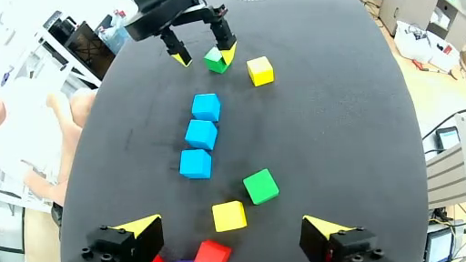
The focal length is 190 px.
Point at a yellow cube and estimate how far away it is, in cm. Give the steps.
Location: (229, 216)
Edges: (226, 202), (232, 231)
Apparent span = √((232 − 226)² + (231 − 202)²) = 30 px
Actual span ≈ 3.2 cm
Distance from the camera = focal length × actual span ÷ apparent span = 190 × 3.2 ÷ 30 = 20.3 cm
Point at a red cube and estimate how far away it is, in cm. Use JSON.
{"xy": [214, 256], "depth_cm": 18.5}
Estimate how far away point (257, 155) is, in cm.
24.6
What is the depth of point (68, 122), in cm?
51.6
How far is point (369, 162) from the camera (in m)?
0.206
